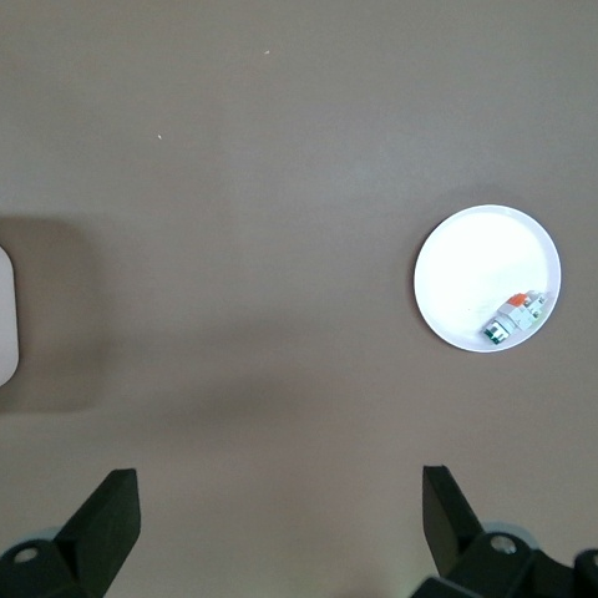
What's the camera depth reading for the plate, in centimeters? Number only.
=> 61.1
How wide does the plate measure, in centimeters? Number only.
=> 18.5
